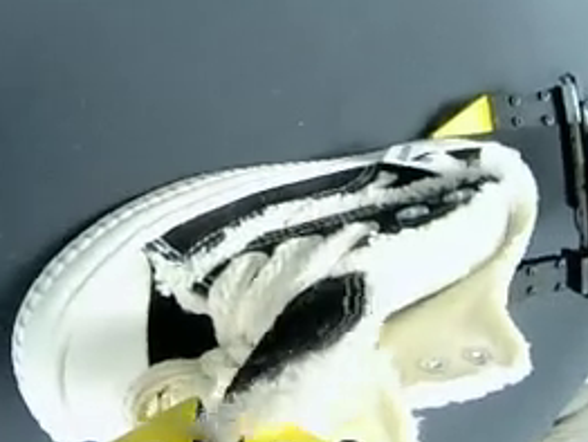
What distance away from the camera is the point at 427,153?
224 mm

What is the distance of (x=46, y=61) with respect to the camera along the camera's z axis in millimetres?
165

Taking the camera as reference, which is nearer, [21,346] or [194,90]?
[21,346]

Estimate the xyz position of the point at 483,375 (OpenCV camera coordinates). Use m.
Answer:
(0.075, 0.058, 0.166)

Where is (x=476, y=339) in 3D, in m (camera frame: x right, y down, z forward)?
(0.078, 0.049, 0.185)

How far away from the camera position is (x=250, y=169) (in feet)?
0.631

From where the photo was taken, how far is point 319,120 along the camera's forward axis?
0.227 m

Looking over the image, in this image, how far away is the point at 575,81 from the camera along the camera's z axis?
24.2 centimetres

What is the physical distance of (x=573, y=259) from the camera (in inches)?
9.95

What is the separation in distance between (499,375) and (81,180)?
18.2cm

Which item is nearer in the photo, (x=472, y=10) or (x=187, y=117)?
(x=187, y=117)

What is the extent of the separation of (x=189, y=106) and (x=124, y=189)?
0.045 metres

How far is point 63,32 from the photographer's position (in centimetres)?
16.7

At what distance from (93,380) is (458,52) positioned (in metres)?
0.272

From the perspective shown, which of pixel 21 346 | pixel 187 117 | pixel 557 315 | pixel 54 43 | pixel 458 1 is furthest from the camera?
pixel 557 315

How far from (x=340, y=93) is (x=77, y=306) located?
16.0 centimetres

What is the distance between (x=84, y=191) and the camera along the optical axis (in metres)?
0.176

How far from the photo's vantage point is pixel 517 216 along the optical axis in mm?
246

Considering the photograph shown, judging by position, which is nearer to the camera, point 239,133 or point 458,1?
point 239,133

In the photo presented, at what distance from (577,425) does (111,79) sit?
1.744 m

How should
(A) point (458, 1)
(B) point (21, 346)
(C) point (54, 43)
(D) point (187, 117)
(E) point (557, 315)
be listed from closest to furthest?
1. (B) point (21, 346)
2. (C) point (54, 43)
3. (D) point (187, 117)
4. (A) point (458, 1)
5. (E) point (557, 315)

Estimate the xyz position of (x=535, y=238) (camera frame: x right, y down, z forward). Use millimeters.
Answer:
(183, 12, 327)

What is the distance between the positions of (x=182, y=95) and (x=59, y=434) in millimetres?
146
